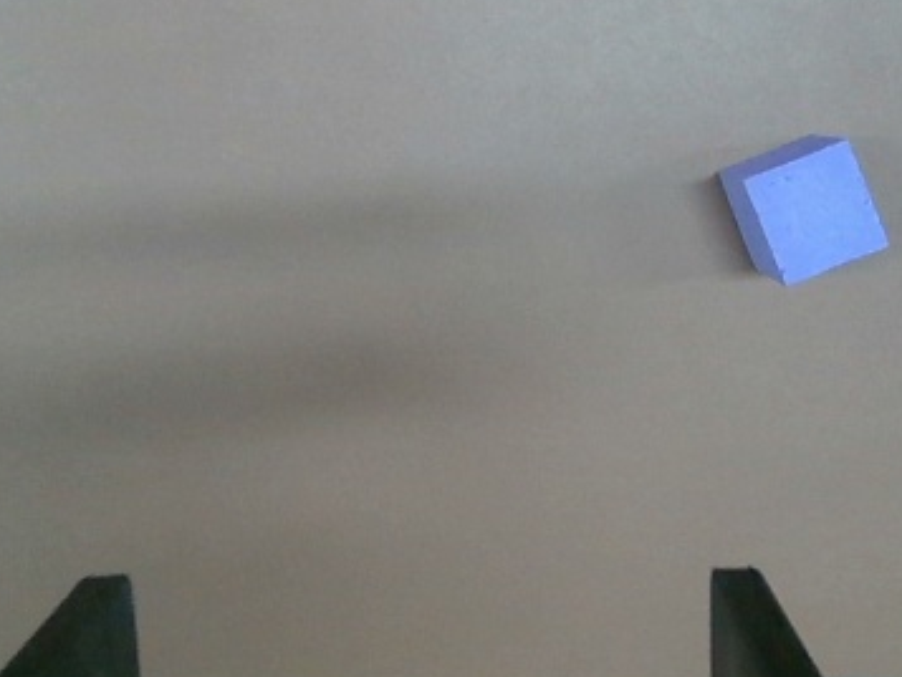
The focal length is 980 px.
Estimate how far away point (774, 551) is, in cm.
59.5
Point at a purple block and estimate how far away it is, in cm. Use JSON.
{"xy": [802, 200], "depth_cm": 50.5}
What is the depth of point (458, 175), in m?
0.562
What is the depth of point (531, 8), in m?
0.549
